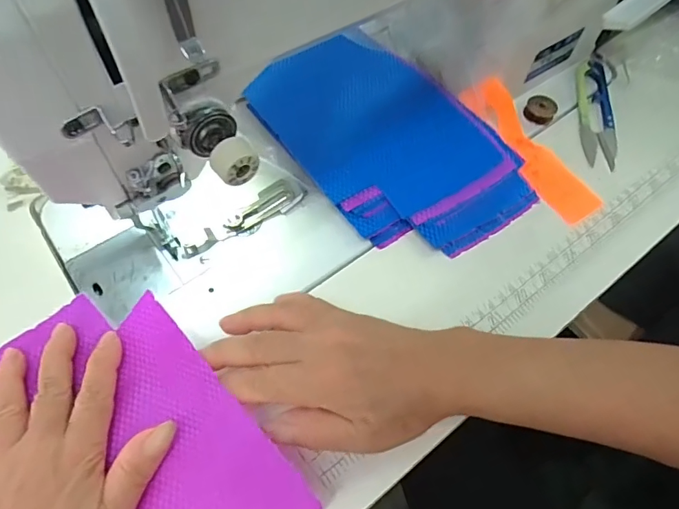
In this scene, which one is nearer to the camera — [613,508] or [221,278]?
[221,278]

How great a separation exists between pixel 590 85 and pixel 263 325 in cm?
35.7

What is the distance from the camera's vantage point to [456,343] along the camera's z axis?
0.252 m

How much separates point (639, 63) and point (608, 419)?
0.350m

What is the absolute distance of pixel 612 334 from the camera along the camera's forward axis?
504mm

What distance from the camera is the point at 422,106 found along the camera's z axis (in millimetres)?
374

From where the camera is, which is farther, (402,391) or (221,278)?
(221,278)

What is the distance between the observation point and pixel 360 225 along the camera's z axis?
33.1cm

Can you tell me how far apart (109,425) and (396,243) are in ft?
0.683

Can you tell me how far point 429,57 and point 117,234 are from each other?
27.6cm

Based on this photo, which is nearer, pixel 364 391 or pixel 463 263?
pixel 364 391

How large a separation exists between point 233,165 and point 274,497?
0.158 meters

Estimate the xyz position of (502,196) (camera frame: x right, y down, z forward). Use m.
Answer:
(0.118, -0.042, 0.339)

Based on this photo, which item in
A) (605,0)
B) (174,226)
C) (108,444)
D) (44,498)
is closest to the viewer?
(44,498)

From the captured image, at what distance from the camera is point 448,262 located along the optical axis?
324 mm

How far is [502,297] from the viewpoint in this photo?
312 mm

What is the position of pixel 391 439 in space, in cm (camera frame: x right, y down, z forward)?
(2.6, 9.2, 23.2)

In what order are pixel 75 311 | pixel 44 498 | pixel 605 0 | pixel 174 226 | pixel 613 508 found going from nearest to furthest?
pixel 44 498
pixel 75 311
pixel 174 226
pixel 605 0
pixel 613 508

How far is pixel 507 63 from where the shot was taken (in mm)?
359

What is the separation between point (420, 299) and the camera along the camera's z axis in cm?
31.0

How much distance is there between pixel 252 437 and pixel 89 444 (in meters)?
0.084

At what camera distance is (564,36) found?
37.4 cm

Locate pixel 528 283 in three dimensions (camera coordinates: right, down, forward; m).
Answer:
(0.127, 0.020, 0.315)
